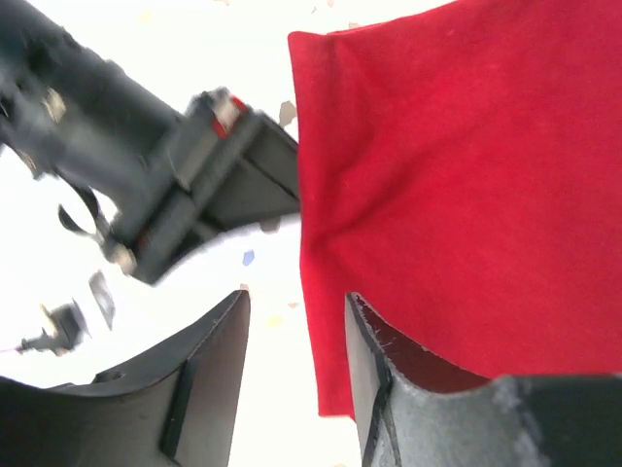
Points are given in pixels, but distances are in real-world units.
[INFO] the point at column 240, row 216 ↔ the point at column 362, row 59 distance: 11.2 cm
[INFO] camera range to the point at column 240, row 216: 19.9 cm
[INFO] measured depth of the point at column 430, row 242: 21.4 cm
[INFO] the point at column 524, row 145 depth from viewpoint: 19.3 cm
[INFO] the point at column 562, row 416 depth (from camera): 3.2 cm
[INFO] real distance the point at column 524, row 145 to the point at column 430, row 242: 6.9 cm
